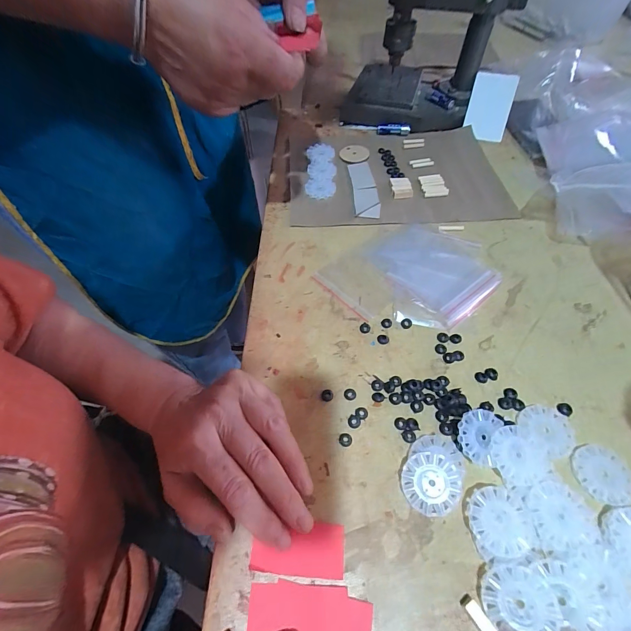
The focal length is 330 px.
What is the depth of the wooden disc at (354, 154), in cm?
48.0
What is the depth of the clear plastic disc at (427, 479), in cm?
23.2
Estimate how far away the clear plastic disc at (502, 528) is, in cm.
21.7
